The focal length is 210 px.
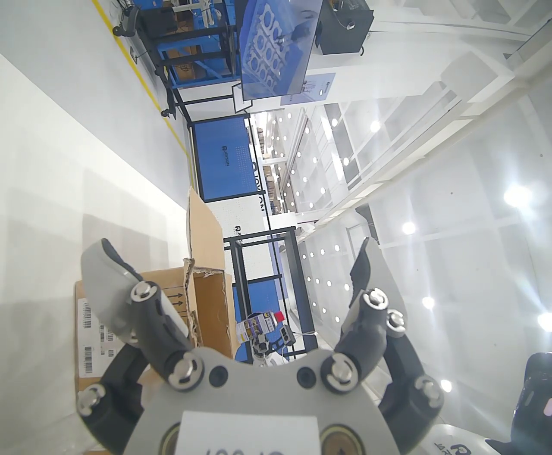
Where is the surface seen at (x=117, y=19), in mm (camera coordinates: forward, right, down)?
(1590, -1266, -1845)

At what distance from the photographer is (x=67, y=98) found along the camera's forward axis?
3.356 ft

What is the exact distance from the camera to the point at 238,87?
2.78m

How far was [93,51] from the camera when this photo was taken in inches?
49.76

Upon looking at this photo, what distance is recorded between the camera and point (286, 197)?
5708mm

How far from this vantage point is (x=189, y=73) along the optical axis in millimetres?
2808

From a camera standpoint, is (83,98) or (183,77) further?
(183,77)

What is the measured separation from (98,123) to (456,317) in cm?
457.6

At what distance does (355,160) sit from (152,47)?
13.362 feet

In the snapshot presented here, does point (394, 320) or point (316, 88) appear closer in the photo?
point (394, 320)

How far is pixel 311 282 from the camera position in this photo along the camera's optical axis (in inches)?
262.45

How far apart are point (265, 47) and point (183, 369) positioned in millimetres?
2909

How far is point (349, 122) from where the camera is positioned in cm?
423.7

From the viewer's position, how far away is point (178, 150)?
2901 millimetres

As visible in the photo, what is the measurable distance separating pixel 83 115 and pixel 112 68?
0.68 meters

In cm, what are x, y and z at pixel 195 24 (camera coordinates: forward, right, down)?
(228.5, -81.4, -246.0)

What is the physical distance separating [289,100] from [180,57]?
1.91 metres

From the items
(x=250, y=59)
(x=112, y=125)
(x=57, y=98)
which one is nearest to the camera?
(x=57, y=98)

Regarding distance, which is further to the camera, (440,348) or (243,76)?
(440,348)

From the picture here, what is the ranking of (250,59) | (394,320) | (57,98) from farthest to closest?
(250,59) → (57,98) → (394,320)

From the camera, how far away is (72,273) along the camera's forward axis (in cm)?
26.7

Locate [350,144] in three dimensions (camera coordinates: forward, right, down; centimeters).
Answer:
(451.1, 193.5, -193.2)

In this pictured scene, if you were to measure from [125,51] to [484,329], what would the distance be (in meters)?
5.01
